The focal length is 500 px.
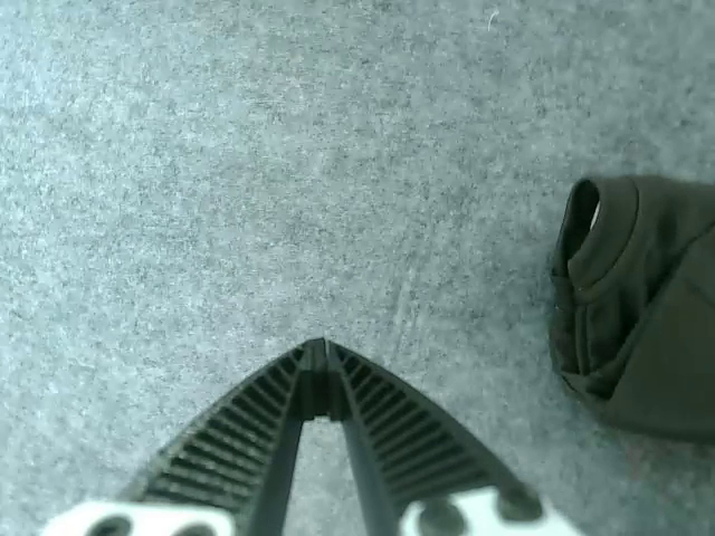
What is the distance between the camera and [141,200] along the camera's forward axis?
301 millimetres

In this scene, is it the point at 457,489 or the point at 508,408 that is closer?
the point at 457,489

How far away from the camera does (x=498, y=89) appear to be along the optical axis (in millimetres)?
278

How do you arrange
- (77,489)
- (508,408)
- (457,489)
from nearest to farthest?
(457,489)
(508,408)
(77,489)

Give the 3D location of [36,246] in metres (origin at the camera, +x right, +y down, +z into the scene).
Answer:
(-0.193, -0.014, 0.306)

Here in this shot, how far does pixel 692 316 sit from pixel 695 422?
4.8 centimetres

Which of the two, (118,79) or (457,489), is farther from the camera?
(118,79)

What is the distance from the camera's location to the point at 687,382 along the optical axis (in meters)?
0.23

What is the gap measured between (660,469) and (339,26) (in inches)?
11.45

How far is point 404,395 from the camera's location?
0.11 meters

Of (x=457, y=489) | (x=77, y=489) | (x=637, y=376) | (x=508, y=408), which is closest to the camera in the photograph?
(x=457, y=489)

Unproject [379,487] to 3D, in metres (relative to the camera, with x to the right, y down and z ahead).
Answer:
(0.004, 0.036, 0.083)

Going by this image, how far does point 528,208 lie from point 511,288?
0.04 m

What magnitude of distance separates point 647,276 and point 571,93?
0.355 feet

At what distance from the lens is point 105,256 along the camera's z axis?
0.979 feet

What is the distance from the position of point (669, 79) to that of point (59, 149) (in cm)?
35.4

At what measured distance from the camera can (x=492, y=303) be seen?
262 millimetres

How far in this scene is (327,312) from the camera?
27.4 centimetres

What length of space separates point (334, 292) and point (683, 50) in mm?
227

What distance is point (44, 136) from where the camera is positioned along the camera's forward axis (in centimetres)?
31.7

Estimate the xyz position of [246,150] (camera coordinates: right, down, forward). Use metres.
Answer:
(-0.064, -0.069, 0.295)

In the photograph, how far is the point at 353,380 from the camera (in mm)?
116
